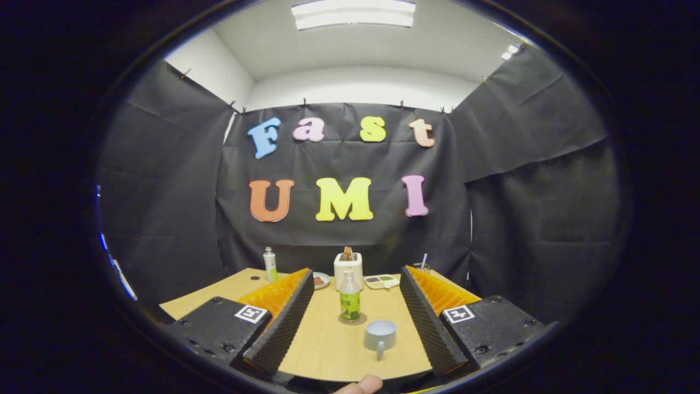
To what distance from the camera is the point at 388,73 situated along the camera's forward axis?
1328 millimetres

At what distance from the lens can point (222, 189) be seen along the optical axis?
0.94 m

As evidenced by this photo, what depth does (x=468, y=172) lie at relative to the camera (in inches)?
40.65

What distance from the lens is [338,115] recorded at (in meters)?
1.18

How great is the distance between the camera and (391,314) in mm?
465

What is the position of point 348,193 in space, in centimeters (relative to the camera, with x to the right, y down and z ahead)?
(-4.3, -5.0, 106.9)

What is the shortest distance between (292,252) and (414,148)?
3.661 feet

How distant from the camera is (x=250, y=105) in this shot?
1.19 m

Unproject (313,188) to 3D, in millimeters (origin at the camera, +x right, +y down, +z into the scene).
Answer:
(-255, -85, 1061)

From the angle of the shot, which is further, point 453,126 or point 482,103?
point 453,126

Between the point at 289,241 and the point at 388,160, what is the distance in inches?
33.81

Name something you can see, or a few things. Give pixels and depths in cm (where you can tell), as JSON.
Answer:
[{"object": "straw", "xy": [425, 258]}, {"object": "white toaster", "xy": [348, 265], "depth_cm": 67.8}, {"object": "table", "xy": [328, 351]}, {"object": "small plate", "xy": [320, 280], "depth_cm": 77.0}, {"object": "small round coaster", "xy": [360, 320], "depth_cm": 43.3}, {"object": "divided tray", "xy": [381, 281], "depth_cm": 76.2}]

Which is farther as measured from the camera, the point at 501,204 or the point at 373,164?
the point at 373,164

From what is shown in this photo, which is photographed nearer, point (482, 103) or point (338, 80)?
point (482, 103)

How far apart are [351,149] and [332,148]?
0.13 metres

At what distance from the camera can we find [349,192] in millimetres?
1072

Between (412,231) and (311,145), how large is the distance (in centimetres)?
91.5

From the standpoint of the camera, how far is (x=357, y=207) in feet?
3.45
